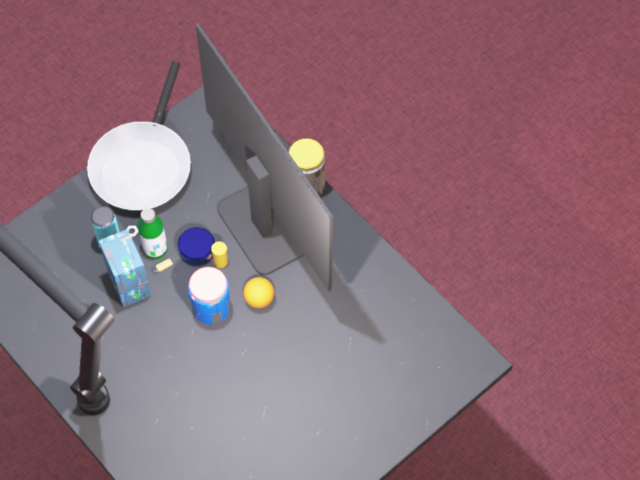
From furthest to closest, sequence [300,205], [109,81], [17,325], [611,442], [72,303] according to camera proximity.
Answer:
[109,81], [611,442], [17,325], [300,205], [72,303]

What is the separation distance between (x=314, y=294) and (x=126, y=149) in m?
0.589

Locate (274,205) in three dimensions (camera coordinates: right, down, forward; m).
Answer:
(-0.100, -0.076, 3.124)

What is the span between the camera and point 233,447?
3.034m

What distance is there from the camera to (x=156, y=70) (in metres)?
4.541

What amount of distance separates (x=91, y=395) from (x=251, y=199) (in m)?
0.566

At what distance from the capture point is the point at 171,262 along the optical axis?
3232 mm

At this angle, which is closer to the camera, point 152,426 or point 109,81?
point 152,426

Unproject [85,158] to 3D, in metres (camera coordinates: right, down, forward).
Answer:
(-0.727, -0.253, 4.387)

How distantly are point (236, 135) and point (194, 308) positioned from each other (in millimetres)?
393

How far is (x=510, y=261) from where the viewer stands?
422.3cm

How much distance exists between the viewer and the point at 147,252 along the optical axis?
3.220m

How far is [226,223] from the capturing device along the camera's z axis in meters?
3.277

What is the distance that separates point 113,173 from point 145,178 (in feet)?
0.255

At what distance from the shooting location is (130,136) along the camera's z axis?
3378mm

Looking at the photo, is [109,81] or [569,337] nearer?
[569,337]

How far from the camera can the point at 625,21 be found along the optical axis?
4634mm
